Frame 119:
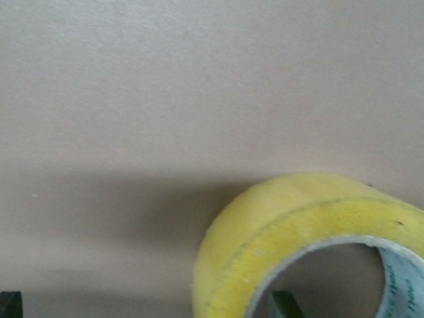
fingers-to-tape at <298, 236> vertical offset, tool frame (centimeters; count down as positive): -3
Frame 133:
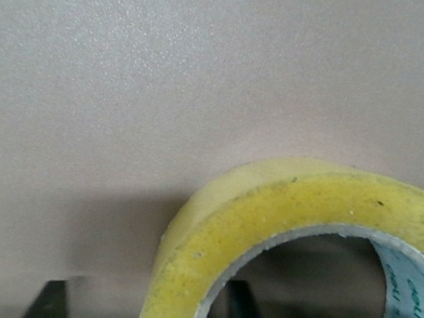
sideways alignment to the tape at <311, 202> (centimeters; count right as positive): +5
